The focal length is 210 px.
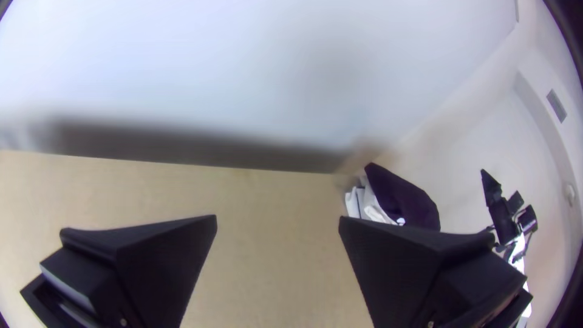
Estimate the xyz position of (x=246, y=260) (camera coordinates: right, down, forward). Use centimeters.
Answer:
(-5.2, 15.8, 33.3)

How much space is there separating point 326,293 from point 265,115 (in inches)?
18.61

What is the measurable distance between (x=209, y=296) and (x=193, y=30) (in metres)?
0.46

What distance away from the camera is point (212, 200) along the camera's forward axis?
1.190 feet

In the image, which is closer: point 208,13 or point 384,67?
point 208,13

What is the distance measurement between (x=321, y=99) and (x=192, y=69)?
0.36m

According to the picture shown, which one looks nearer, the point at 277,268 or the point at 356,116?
the point at 277,268

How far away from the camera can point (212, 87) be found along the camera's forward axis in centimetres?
43.7

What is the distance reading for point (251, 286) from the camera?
31.0cm

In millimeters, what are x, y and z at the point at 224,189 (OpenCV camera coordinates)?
(-100, 41, 389)

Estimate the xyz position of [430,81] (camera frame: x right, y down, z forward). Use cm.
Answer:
(58.8, -33.0, 59.0)

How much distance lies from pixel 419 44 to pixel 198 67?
608mm

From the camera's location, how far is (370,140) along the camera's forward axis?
875mm

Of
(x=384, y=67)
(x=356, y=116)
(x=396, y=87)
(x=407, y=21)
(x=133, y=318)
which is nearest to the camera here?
(x=133, y=318)

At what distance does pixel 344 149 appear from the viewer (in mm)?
874

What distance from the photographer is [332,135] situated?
0.75 meters

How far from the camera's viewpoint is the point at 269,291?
319mm

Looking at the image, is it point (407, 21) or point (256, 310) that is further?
point (407, 21)

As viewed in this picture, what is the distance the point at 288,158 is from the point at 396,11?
2.096ft

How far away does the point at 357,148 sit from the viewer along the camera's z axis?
2.984 feet

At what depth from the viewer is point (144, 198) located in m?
0.29

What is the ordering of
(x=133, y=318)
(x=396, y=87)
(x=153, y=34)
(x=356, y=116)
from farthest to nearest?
(x=356, y=116) → (x=396, y=87) → (x=153, y=34) → (x=133, y=318)

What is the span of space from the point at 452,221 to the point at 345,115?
0.90m
